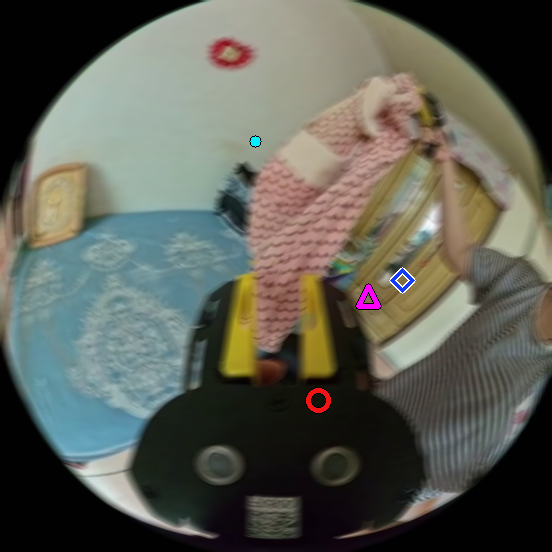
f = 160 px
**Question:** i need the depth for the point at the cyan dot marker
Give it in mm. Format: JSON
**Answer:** {"result_mm": 975}

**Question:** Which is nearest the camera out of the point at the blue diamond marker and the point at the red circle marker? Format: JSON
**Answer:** {"result": "point at the red circle marker"}

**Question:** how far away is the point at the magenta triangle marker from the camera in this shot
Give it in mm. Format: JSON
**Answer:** {"result_mm": 1846}

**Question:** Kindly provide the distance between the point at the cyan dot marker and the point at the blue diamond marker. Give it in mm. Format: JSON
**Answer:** {"result_mm": 2008}

